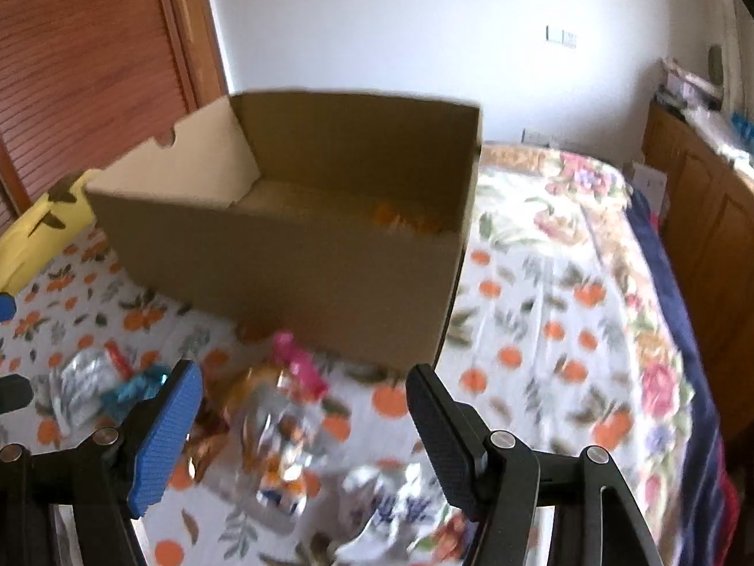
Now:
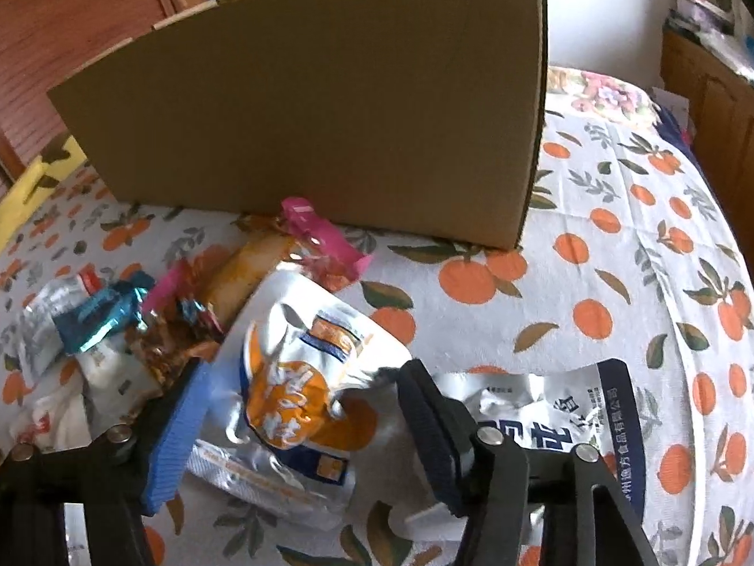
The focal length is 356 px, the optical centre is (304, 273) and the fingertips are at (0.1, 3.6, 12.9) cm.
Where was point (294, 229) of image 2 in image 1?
[280, 358]
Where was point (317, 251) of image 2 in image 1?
[295, 378]
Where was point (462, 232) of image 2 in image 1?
[394, 364]
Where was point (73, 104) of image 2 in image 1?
[106, 212]
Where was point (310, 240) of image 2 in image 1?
[291, 368]
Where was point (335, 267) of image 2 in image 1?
[305, 391]
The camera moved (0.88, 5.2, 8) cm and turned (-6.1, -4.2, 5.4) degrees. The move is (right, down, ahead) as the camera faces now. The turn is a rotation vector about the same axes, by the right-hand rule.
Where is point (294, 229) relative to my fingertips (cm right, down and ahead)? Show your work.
Same point in image 1: (280, 358)
Lens distortion: small
Corrected for the turn = (280, 358) rotated by (6.1, 4.2, -5.4) degrees = (312, 319)
Shift in y = 319 - 229 = 90 px
Pixels from centre = 319 - 273 = 46 px
Depth = (focal length * move down - pixels from centre * move ahead) / shift = (356 * 5.2 - 46 * 8) / 90 = (1851.2 - 368) / 90 = 1483.2 / 90 = 16.5 cm
Right of the camera = (x - centre x) * depth / focal length = (294 - 304) * 16.5 / 356 = -0.5 cm
Down from the camera = (y - centre y) * depth / focal length = (229 - 273) * 16.5 / 356 = -2.0 cm
From the fingertips = (right, down, depth) - fingertips = (-0.5, -2.0, 16.5) - (0.1, 3.6, 12.9) = (-0.6, -5.6, 3.6) cm
Between the fingers? no
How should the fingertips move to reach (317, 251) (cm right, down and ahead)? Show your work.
Same point in image 1: (295, 378)
Lens distortion: small
Corrected for the turn = (295, 378) rotated by (6.1, 4.2, -5.4) degrees = (329, 337)
Shift in y = 337 - 251 = 86 px
Pixels from centre = 337 - 273 = 64 px
Depth = (focal length * move down - pixels from centre * move ahead) / shift = (356 * 5.2 - 64 * 8) / 86 = (1851.2 - 512) / 86 = 1339.2 / 86 = 15.6 cm
Right of the camera = (x - centre x) * depth / focal length = (317 - 304) * 15.6 / 356 = 0.6 cm
Down from the camera = (y - centre y) * depth / focal length = (251 - 273) * 15.6 / 356 = -1.0 cm
From the fingertips = (right, down, depth) - fingertips = (0.6, -1.0, 15.6) - (0.1, 3.6, 12.9) = (0.5, -4.6, 2.7) cm
Between the fingers? no
